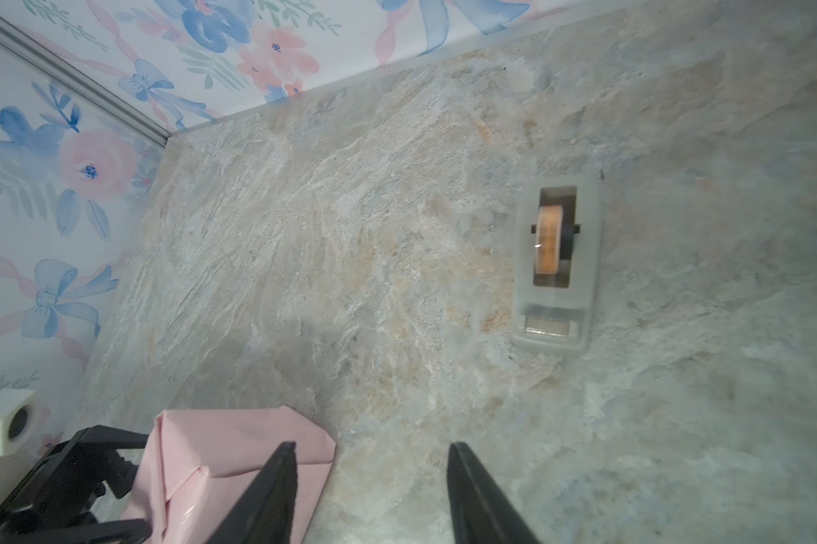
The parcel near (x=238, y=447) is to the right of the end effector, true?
no
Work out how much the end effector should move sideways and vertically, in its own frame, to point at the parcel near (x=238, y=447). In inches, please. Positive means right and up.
(-3.9, -5.0)
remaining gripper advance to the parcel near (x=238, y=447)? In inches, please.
4.0
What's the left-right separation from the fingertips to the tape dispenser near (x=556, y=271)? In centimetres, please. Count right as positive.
+13.1
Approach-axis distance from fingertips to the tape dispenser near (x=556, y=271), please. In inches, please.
5.3
